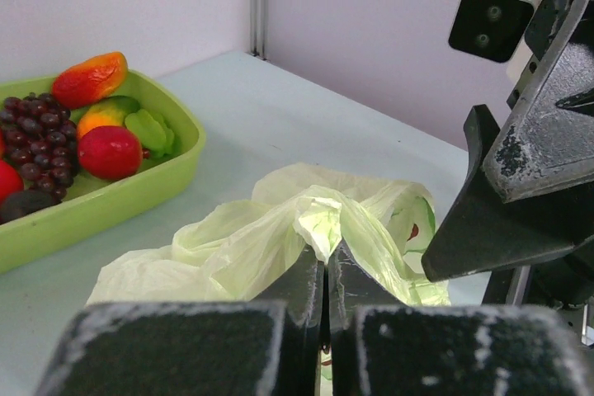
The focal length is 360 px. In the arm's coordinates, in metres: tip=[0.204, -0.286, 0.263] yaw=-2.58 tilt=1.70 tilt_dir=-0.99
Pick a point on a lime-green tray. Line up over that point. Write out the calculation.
Lime-green tray: pixel (100, 204)
Spot straight below the gripper: below the image
Offset right in the image ≈ -0.231 m
Offset up in the image ≈ 0.187 m
Image right, in the arm's axes = (cos(yaw), sin(yaw)) = (cos(-2.58), sin(-2.58)) = (-0.846, -0.533)
Image up, in the arm's axes = (-sin(yaw), cos(yaw)) = (0.533, -0.846)
Move = offset right * image right + offset up * image up = -0.231 * (-0.846, -0.533) + 0.187 * (0.533, -0.846) = (0.295, -0.035) m
New position = tip + move = (0.204, -0.286) + (0.295, -0.035) = (0.499, -0.321) m
Distance to move = sqrt(0.295^2 + (-0.035)^2) = 0.297 m
Lined up before the move (within 0.02 m)? 0.297 >= 0.02, so no
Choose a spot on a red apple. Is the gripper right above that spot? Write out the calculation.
Red apple: pixel (110, 150)
Spot straight below the gripper: below the image
Offset right in the image ≈ -0.260 m
Offset up in the image ≈ 0.278 m
Image right, in the arm's axes = (cos(yaw), sin(yaw)) = (cos(-2.58), sin(-2.58)) = (-0.846, -0.533)
Image up, in the arm's axes = (-sin(yaw), cos(yaw)) = (0.533, -0.846)
Move = offset right * image right + offset up * image up = -0.260 * (-0.846, -0.533) + 0.278 * (0.533, -0.846) = (0.368, -0.097) m
New position = tip + move = (0.204, -0.286) + (0.368, -0.097) = (0.572, -0.383) m
Distance to move = sqrt(0.368^2 + (-0.097)^2) = 0.381 m
Lined up (within 0.02 m)? 0.381 >= 0.02, so no
